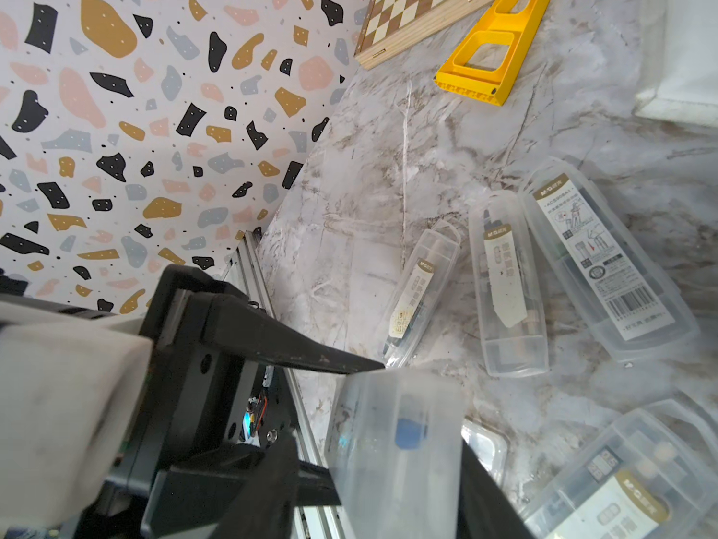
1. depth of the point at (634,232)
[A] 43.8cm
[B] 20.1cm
[B]
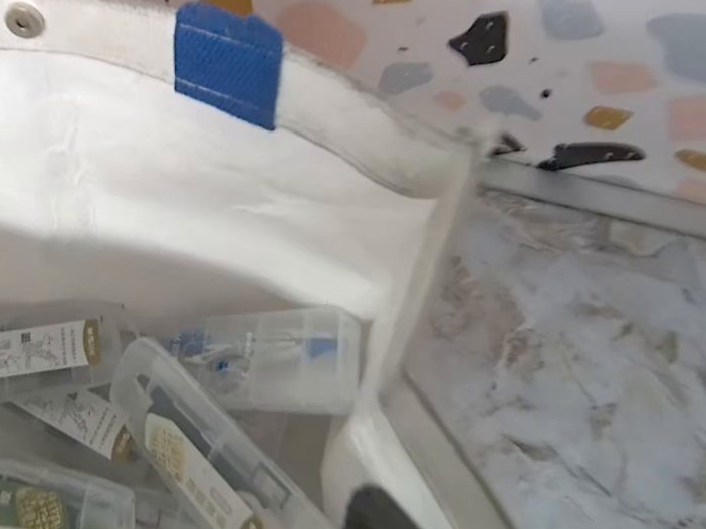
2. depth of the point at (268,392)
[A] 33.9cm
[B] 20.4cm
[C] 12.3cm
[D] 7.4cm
[A]
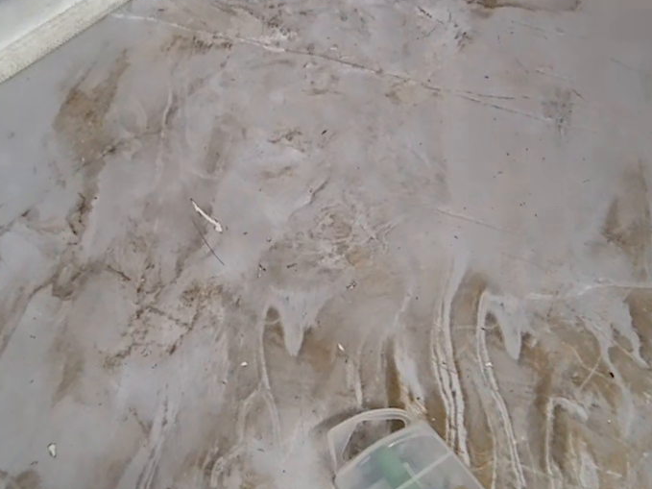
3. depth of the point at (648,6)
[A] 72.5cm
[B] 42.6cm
[B]
